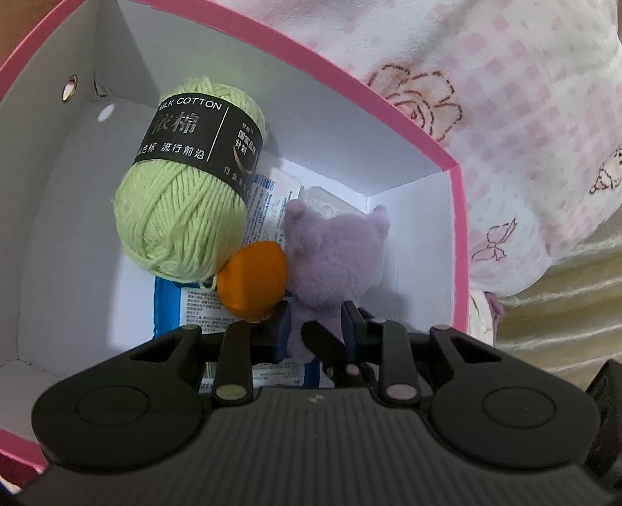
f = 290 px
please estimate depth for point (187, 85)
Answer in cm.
13.4 cm
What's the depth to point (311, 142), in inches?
8.2 in
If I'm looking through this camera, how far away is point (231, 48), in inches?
5.0 in
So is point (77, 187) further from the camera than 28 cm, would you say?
no
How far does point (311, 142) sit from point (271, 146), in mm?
32 mm
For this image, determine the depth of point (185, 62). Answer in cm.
13.6 cm
